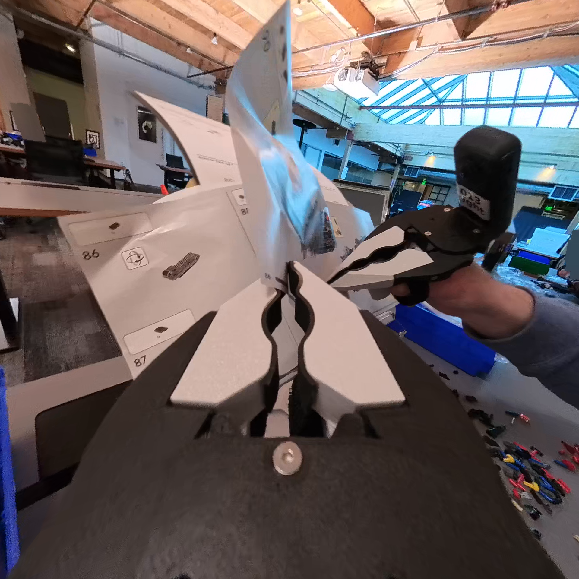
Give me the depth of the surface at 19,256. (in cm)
Approx. 210.2 cm.
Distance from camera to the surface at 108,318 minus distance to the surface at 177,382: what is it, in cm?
Approx. 12.1 cm.
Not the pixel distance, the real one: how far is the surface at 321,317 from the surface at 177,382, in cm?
Approx. 5.2 cm.
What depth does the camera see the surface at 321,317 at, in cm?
Approx. 9.2 cm.
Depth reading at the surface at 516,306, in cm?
Approx. 27.1 cm.
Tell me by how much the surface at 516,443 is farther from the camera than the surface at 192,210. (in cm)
Approx. 20.2 cm.
